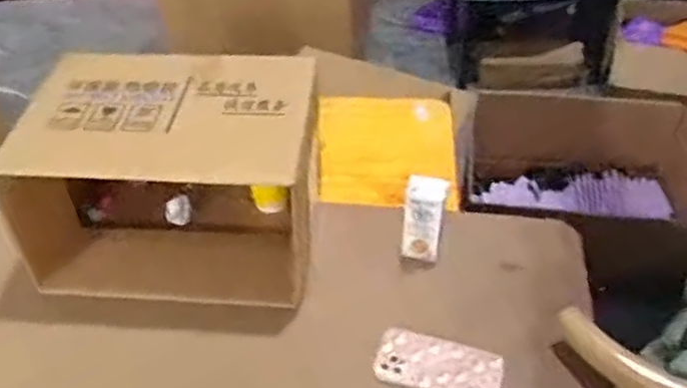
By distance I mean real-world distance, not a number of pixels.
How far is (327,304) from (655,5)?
63.61 inches

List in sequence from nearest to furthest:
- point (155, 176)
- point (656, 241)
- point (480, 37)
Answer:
point (155, 176) → point (656, 241) → point (480, 37)

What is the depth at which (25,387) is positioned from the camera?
1.02 meters

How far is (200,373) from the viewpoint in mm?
1100

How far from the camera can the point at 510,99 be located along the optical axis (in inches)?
62.46

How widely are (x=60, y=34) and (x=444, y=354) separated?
6.876ft

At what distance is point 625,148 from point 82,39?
6.335ft

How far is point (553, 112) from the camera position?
151.5 cm

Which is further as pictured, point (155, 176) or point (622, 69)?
point (622, 69)

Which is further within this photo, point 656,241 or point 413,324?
point 656,241

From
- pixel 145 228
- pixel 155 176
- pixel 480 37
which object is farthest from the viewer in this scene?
pixel 480 37

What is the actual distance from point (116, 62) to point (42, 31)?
1.66m

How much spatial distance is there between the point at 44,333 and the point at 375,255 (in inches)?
20.92

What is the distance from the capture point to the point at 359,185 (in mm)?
1141

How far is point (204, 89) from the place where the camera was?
0.92m

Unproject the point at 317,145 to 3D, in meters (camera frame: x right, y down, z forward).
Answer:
(-0.041, -0.076, 1.075)

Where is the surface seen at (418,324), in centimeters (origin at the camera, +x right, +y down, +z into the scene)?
(11.2, 19.7, 102.9)

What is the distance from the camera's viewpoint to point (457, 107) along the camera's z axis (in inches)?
56.23

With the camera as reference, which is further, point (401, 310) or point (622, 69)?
point (622, 69)

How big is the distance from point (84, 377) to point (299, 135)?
1.799 feet

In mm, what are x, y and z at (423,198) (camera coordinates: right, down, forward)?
(109, 6, 934)

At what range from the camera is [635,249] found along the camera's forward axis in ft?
4.01

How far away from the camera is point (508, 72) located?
2140mm
